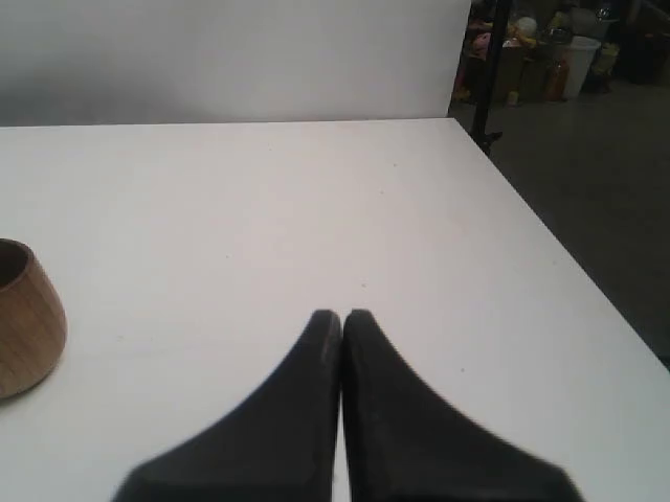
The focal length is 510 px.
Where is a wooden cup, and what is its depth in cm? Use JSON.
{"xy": [26, 319], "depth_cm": 29.8}
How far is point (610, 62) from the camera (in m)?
3.505
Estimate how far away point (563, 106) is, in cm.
323.1
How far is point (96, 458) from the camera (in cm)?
28.5
